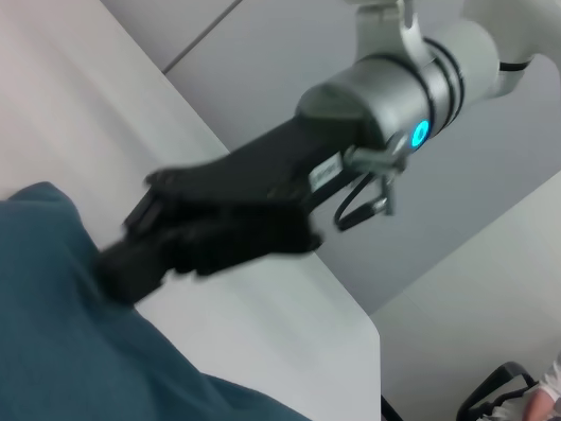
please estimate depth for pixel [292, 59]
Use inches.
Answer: 29.3 inches
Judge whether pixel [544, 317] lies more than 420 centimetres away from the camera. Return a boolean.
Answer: false
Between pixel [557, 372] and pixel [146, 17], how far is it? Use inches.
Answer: 81.7 inches
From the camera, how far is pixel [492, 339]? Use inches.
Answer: 112.3 inches
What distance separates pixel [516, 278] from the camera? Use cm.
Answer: 277.8 centimetres
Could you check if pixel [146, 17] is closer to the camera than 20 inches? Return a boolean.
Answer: false
